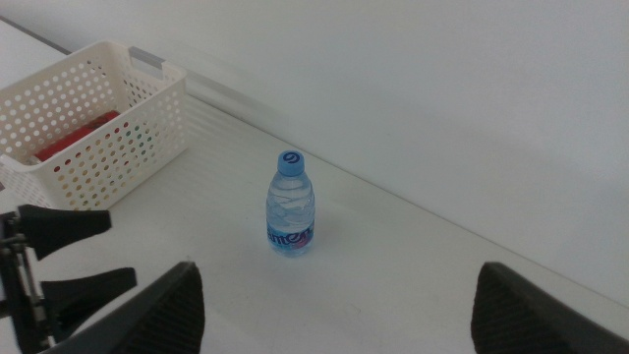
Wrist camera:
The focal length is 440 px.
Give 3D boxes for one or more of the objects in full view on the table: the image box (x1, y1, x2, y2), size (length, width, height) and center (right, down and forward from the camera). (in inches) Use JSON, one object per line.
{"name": "clear plastic water bottle", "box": [266, 150, 315, 257], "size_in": [2.4, 1.5, 6.6], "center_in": [-1.2, 1.9, 22.3]}

